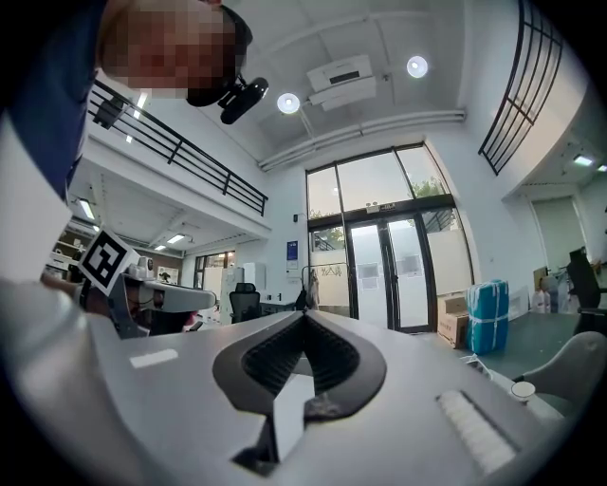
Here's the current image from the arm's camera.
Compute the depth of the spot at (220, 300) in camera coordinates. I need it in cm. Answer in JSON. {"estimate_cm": 333.8}
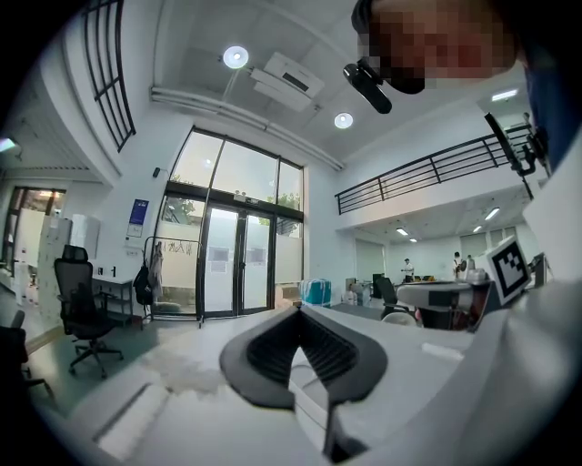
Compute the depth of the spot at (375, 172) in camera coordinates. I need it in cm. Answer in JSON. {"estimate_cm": 330.6}
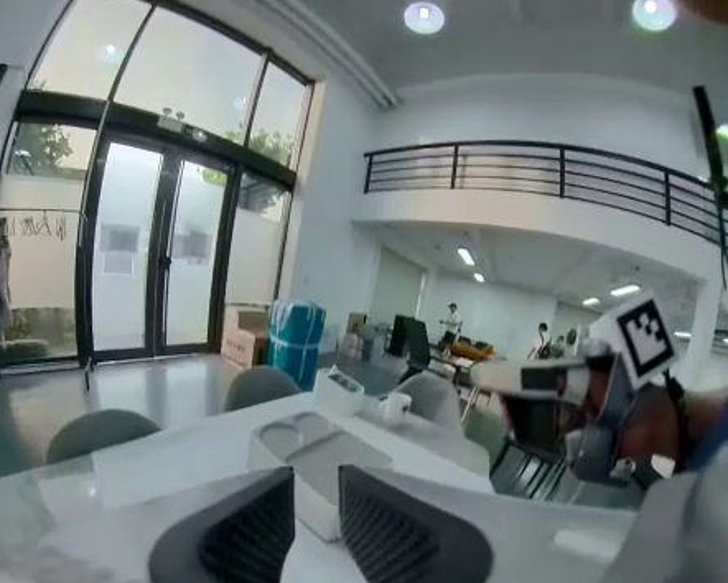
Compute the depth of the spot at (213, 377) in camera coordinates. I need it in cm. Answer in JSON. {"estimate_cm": 211.2}
